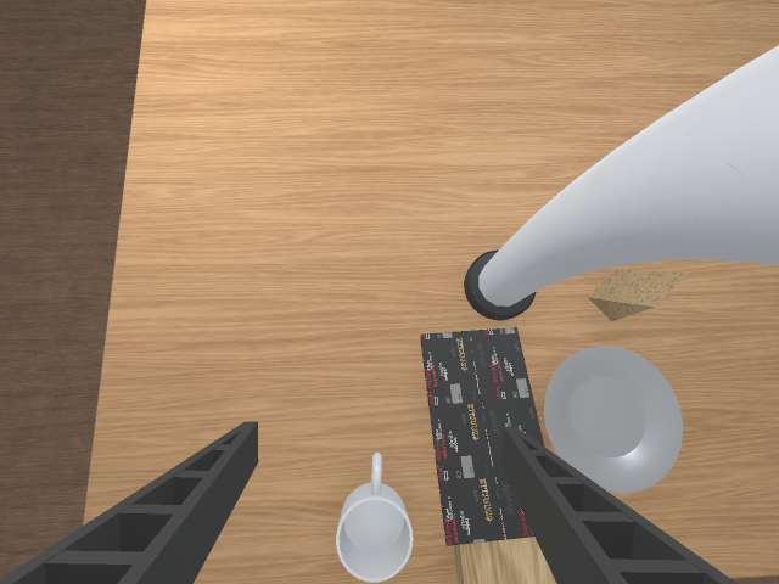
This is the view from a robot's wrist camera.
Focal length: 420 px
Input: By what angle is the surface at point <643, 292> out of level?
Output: 64 degrees
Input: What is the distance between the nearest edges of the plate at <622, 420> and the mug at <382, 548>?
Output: 184mm
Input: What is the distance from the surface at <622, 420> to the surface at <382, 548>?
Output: 322mm
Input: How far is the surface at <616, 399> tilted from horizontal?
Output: 0 degrees
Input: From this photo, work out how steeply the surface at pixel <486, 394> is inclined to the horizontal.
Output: 11 degrees
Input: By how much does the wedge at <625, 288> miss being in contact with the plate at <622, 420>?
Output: 36mm
